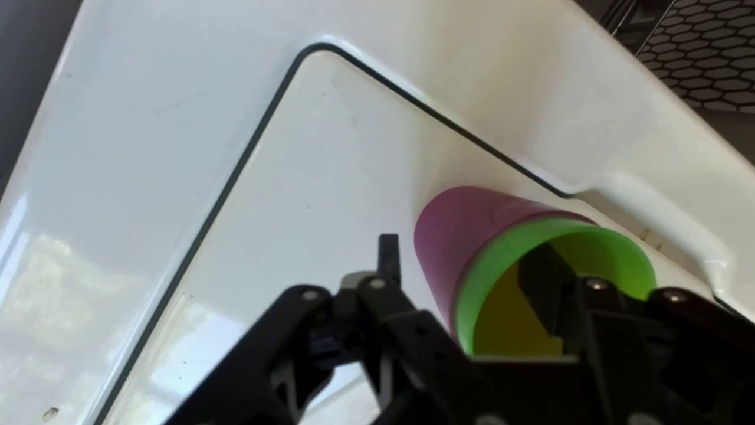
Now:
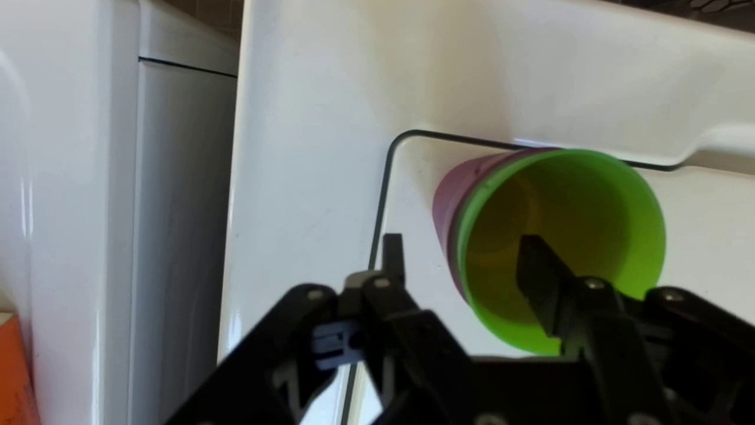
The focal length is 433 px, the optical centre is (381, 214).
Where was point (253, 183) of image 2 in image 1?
[111, 20]
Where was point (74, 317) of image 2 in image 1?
out of view
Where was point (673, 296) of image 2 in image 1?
on the gripper
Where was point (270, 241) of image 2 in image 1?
[112, 103]
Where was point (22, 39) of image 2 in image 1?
out of view
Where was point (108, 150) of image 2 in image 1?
out of view
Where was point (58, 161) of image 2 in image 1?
out of view
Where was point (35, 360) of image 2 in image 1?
out of view
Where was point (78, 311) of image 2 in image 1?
out of view
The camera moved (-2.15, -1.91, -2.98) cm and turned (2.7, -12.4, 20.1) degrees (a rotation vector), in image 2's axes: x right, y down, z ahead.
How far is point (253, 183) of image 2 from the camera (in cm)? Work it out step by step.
Same point in image 1: (111, 20)
Lens distortion: small
Corrected for the turn = (111, 20) rotated by (-2.7, 12.4, -20.1) degrees = (190, 139)
Parallax in x = 190 - 253 = -63 px
Pixels from centre = 190 - 381 = -191 px
Depth = (focal length * move right - pixels from centre * move ahead) / parallax = (433 * (-2.15) - (-191) * (-2.98)) / (-63) = (-930.95 - 569.18) / (-63) = -1500.13 / (-63) = 23.8 cm
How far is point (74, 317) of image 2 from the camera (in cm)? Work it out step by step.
Same point in image 1: out of view, so can't triangulate
Estimated depth: about 25.0 cm
